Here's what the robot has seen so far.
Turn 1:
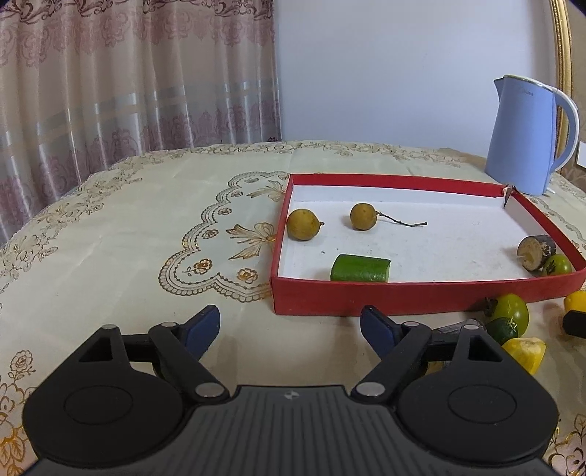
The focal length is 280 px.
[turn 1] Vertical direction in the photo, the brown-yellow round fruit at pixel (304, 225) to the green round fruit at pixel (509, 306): down.
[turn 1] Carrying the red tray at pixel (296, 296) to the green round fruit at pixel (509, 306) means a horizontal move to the right in the frame.
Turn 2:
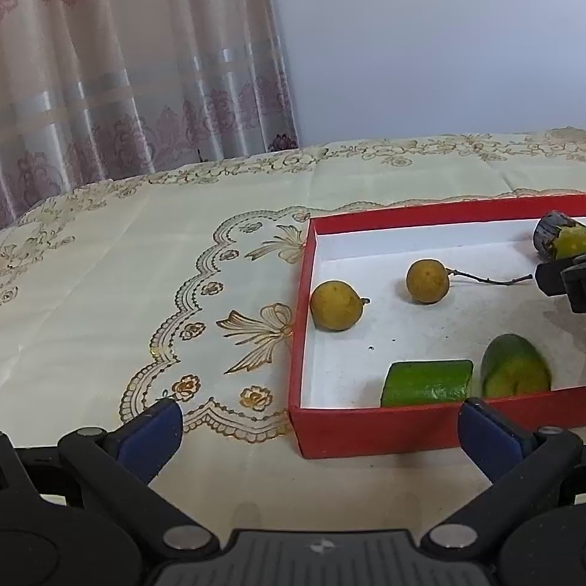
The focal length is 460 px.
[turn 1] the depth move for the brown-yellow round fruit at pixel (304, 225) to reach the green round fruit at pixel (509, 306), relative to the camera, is closer
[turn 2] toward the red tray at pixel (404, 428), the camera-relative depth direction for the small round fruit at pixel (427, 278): closer
